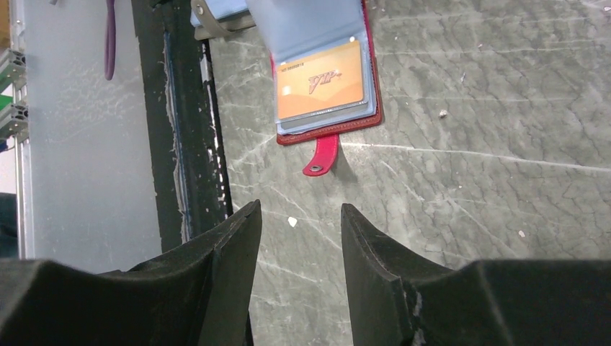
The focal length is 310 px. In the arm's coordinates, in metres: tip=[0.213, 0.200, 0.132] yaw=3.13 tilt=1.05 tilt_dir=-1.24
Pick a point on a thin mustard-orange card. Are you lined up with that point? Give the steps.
Thin mustard-orange card: pixel (319, 79)
Going straight down, the gripper lands at: (380, 205)
Gap right in the image ~ -0.050 m
Gap up in the image ~ 0.111 m
Image right, in the arm's axes = (cos(yaw), sin(yaw)) = (cos(3.13), sin(3.13)) = (-1.000, 0.012)
Image up, in the arm's axes = (-sin(yaw), cos(yaw)) = (-0.012, -1.000)
Move = gap right * image right + gap up * image up = -0.050 * (-1.000, 0.012) + 0.111 * (-0.012, -1.000) = (0.049, -0.112) m
New position = tip + move = (0.213, 0.200) + (0.049, -0.112) = (0.262, 0.088) m
Length of the move = sqrt(0.049**2 + (-0.112)**2) = 0.122 m
Lined up (within 0.02 m)? 0.122 >= 0.02, so no
